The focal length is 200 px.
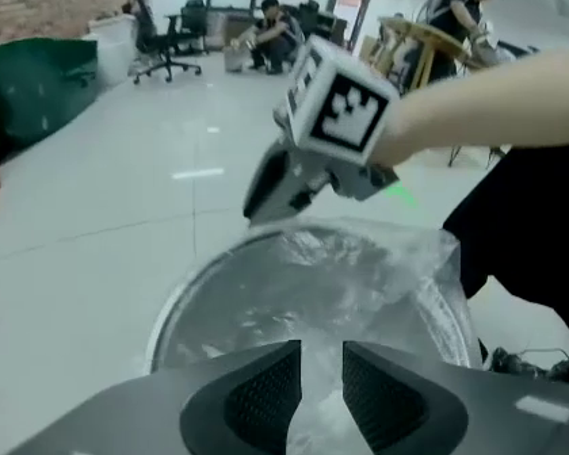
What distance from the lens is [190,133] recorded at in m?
0.930

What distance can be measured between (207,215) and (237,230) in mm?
106

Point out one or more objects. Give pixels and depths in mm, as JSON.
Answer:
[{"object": "wastebasket", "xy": [170, 320], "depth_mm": 133}]

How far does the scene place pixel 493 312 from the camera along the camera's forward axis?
17.60 inches

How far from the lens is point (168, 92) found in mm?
1394

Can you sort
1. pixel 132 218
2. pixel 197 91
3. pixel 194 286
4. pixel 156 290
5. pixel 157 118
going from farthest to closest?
1. pixel 197 91
2. pixel 157 118
3. pixel 132 218
4. pixel 156 290
5. pixel 194 286

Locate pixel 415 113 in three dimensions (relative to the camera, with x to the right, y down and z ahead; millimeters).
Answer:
(120, -114, 159)

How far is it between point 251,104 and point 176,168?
0.840 meters

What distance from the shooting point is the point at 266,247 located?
7.77 inches

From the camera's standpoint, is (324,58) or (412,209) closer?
(324,58)

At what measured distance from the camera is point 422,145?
17.5 cm

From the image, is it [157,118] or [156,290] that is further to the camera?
[157,118]

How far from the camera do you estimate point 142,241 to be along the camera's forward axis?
0.510m

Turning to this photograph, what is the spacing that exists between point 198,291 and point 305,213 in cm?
51.7

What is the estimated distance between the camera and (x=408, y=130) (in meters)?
0.166

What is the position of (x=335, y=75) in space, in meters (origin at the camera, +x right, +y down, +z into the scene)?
(0.030, -0.103, 0.119)

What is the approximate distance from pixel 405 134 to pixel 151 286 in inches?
21.65

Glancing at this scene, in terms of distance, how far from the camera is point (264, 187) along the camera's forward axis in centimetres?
25.5
